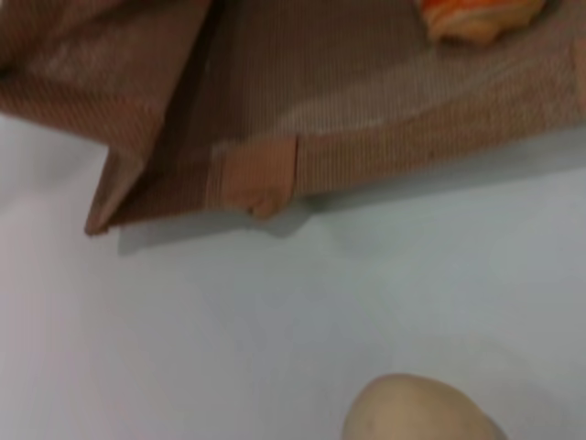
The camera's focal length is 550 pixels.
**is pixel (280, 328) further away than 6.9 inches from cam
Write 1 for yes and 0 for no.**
1

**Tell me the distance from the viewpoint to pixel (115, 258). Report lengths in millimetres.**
327

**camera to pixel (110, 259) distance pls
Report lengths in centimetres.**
32.8

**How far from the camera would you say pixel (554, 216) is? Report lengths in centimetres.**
24.0

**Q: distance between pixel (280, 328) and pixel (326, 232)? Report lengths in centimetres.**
5.3

